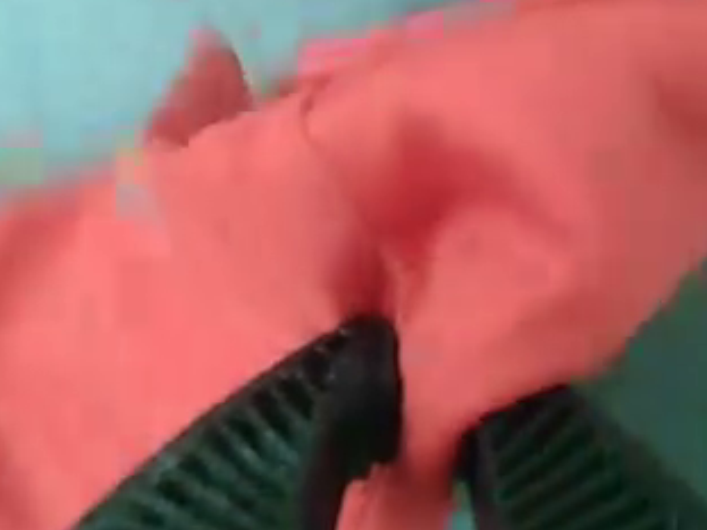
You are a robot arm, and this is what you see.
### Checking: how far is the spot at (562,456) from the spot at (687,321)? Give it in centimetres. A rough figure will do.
approx. 13cm

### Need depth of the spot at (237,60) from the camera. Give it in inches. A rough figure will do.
approx. 9in

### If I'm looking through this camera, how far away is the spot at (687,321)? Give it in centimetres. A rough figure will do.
approx. 23cm

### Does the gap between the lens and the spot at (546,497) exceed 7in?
no

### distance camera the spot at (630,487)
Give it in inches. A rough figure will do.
approx. 4in

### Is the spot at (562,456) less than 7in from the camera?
yes

